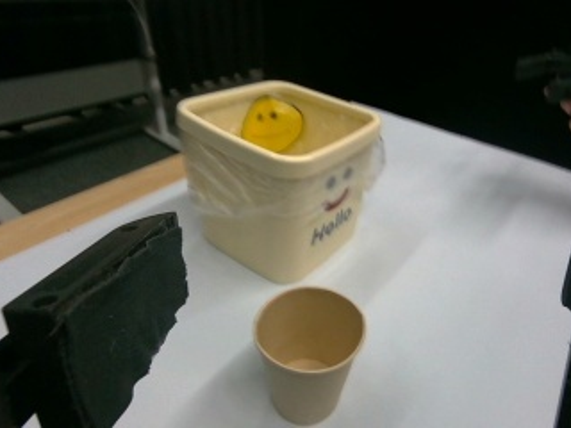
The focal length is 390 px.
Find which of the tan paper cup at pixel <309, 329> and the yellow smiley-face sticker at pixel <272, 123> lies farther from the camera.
the yellow smiley-face sticker

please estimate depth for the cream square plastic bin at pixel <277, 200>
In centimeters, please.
33 cm

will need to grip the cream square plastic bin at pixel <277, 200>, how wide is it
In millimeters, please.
199 mm

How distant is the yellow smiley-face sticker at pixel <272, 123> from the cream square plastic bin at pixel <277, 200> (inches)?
7 in

